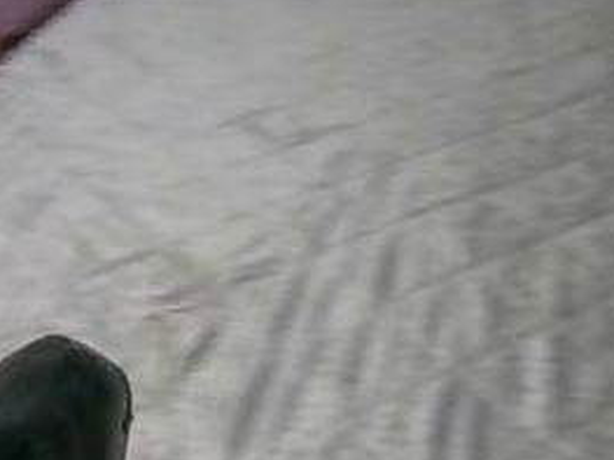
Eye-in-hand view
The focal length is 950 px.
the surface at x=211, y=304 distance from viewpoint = 0.795 meters
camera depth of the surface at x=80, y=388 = 0.088 meters
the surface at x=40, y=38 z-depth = 1.348 meters
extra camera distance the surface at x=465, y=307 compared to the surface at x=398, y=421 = 0.107 meters
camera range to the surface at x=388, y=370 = 0.701 meters
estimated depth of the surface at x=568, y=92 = 1.088 meters
